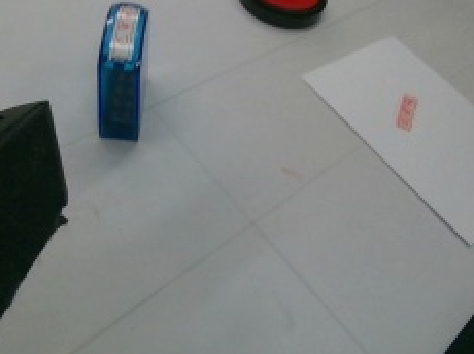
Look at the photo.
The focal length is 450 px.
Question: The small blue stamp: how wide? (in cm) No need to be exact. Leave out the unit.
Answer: 2

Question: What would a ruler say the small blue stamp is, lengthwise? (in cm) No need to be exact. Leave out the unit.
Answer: 7

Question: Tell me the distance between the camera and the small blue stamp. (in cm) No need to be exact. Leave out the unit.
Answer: 20

